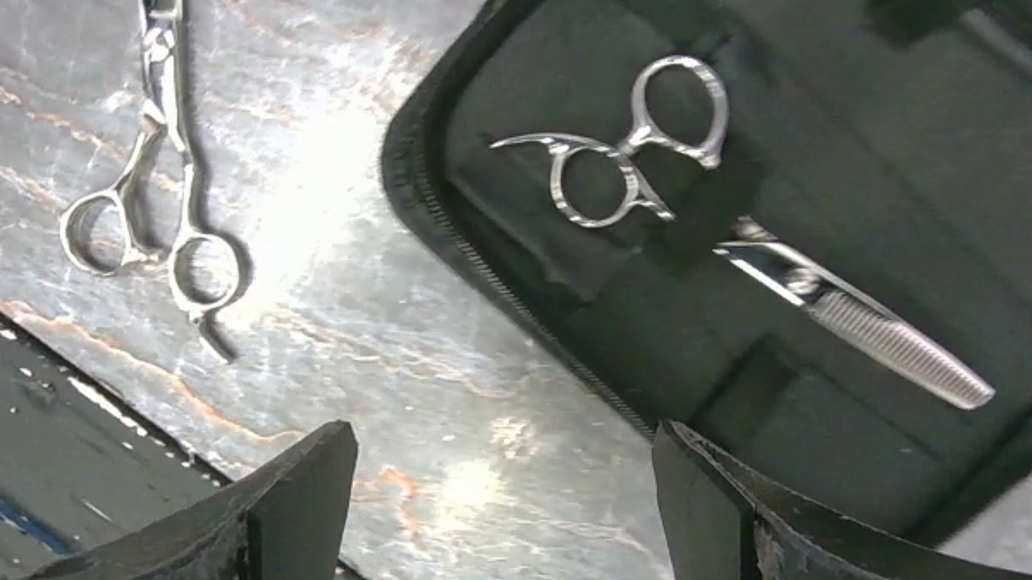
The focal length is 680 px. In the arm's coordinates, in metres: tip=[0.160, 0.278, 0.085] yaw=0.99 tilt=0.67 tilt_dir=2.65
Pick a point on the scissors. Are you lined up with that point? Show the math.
Scissors: pixel (169, 104)
Spot straight below the gripper: (522, 364)
Offset right in the image ≈ -0.109 m
Offset up in the image ≈ 0.084 m
Image right, in the arm's axes = (cos(yaw), sin(yaw)) = (cos(0.99), sin(0.99)) = (0.549, 0.836)
Image up, in the arm's axes = (-sin(yaw), cos(yaw)) = (-0.836, 0.549)
Move = offset right × image right + offset up × image up = -0.109 × (0.549, 0.836) + 0.084 × (-0.836, 0.549) = (-0.130, -0.045) m
Target = tip + move = (0.160, 0.278) + (-0.130, -0.045) = (0.030, 0.233) m
Length of the move = √((-0.130)² + (-0.045)²) = 0.138 m
Lined up (within 0.02 m)? 0.138 ≥ 0.02, so no
